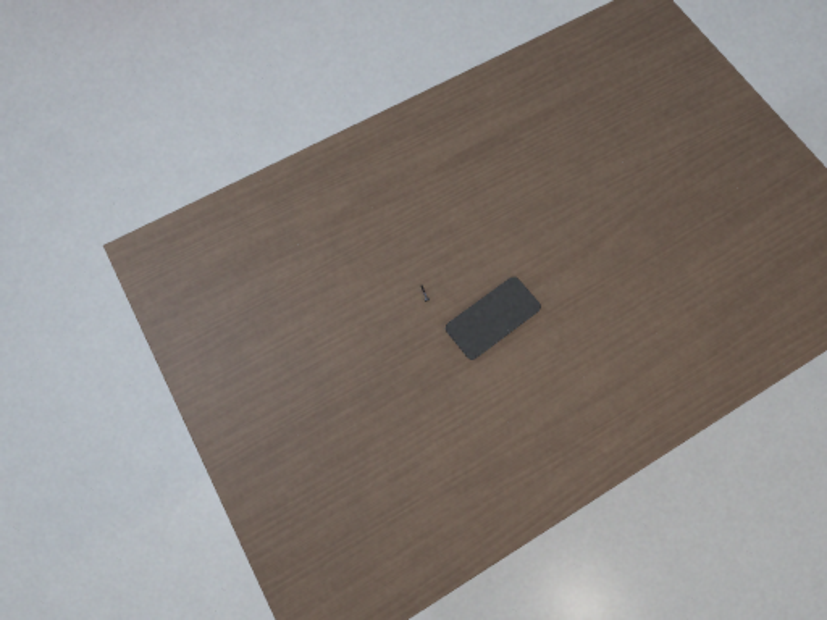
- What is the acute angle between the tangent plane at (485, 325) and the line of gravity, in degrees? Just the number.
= 90
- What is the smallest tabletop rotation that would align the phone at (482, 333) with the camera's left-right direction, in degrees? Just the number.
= 37
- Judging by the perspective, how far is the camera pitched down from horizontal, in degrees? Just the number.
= 71
